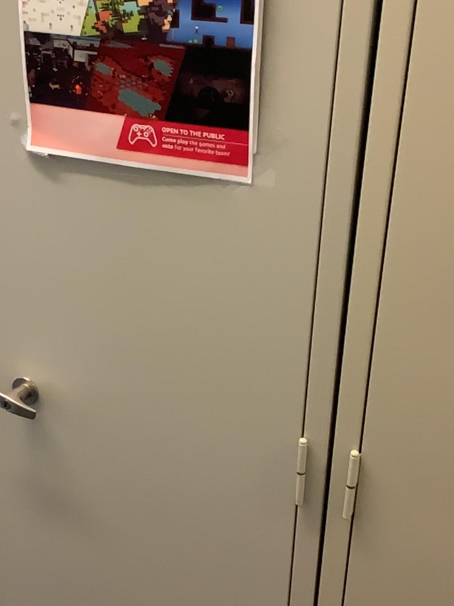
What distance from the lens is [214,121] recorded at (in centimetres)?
98

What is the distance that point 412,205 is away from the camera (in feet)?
3.07

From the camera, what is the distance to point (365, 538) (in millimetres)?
1100

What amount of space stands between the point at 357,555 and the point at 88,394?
1.31 feet

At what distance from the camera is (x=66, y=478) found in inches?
50.0

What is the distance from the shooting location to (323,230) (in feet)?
3.22

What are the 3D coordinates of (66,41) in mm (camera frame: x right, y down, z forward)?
(-184, -301, 1015)

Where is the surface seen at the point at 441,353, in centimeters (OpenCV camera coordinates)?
(23, 5, 98)

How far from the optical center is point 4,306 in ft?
3.97

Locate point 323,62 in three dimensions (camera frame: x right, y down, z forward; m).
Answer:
(0.10, -0.25, 0.92)

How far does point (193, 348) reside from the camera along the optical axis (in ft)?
3.63

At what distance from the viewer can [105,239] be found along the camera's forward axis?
110cm

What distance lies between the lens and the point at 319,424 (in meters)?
1.07
